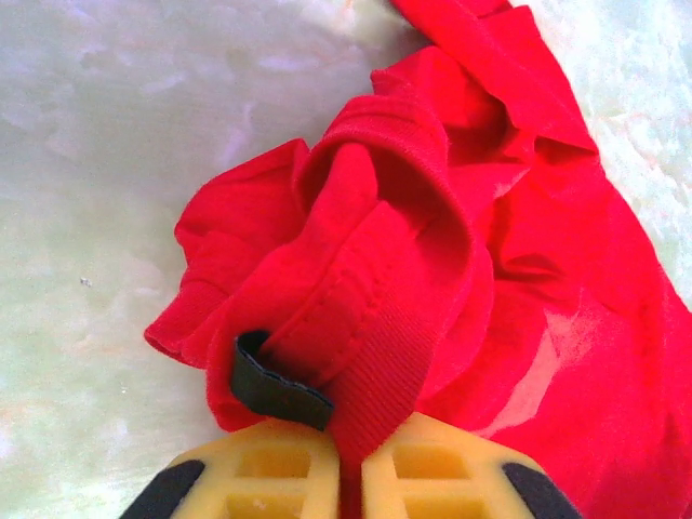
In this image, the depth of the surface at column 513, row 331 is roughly 22.4 cm.
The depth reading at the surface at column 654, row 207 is 33.9 cm.
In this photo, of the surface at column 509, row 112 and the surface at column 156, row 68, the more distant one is the surface at column 509, row 112.
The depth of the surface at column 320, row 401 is 7.0 cm.
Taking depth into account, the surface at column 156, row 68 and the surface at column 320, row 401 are 16.3 cm apart.
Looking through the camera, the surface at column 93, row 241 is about 16.3 cm away.
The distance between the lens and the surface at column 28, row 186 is 15.4 cm.
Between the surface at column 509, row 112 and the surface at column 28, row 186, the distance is 21.9 cm.
